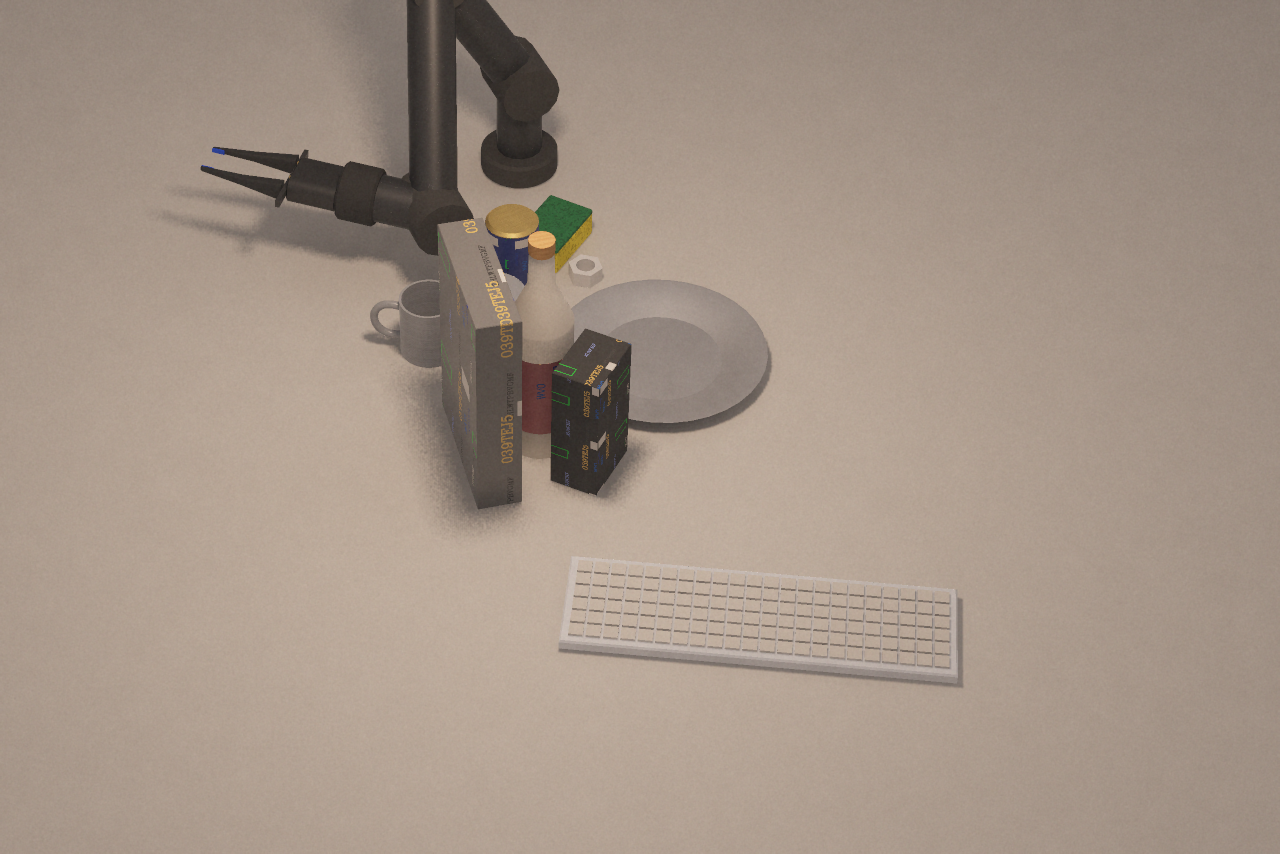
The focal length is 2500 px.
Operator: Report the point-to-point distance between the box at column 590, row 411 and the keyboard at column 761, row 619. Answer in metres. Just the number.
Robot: 0.30
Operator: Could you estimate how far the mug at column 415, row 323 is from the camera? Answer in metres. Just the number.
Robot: 3.01
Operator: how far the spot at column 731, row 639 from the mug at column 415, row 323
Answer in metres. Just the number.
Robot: 0.58
